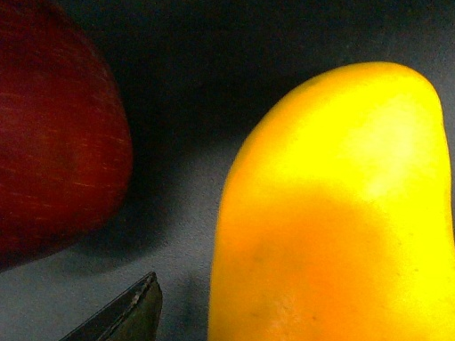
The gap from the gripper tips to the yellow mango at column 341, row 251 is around 33 mm.
